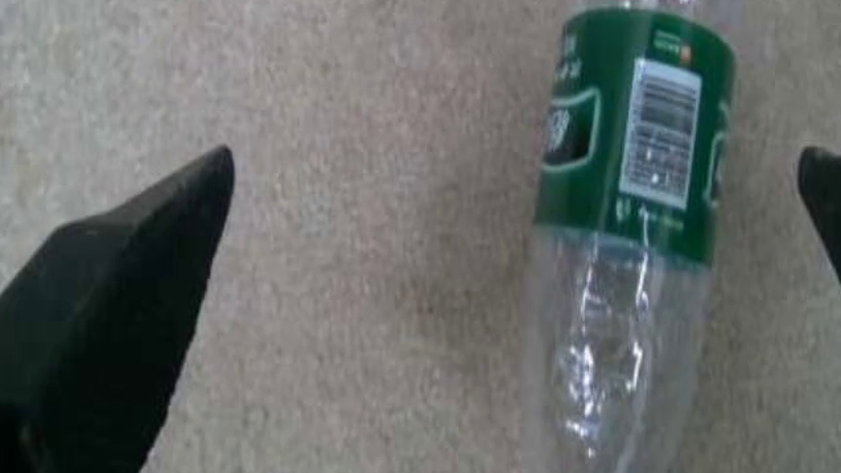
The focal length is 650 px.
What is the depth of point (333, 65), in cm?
26.0
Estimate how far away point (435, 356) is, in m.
0.24
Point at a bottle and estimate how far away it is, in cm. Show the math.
Location: (640, 98)
Endpoints: (532, 241), (709, 264)
Apparent size = sqrt((709 - 532)**2 + (264 - 241)**2) = 178 px
Real size ~ 5.4 cm
Distance from the camera = focal length * real size / apparent size = 650 * 5.4 / 178 = 19.7 cm
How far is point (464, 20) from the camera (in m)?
0.27
